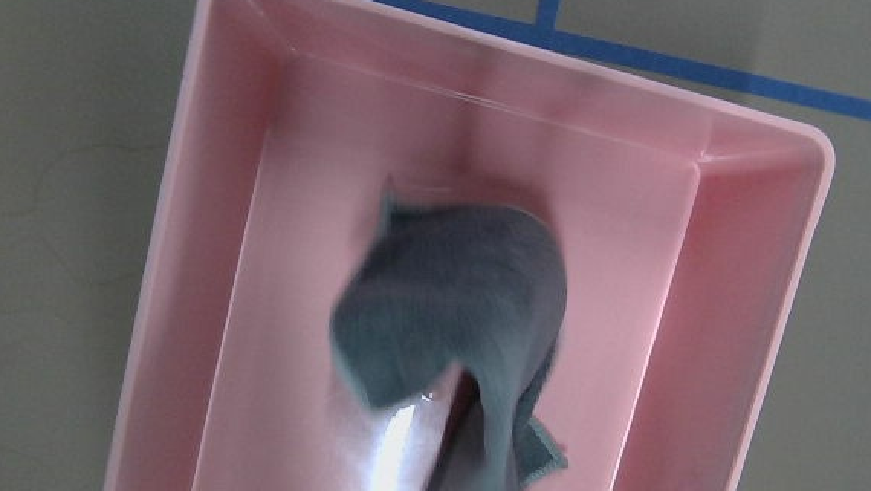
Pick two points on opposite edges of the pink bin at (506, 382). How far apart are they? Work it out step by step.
Actual size ≈ 24.8 cm
Endpoints: (137, 309), (752, 431)
Apparent size = sqrt((752 - 137)^2 + (431 - 309)^2) = 627 px
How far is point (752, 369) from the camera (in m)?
0.299
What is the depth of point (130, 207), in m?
0.353
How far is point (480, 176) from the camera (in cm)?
36.4
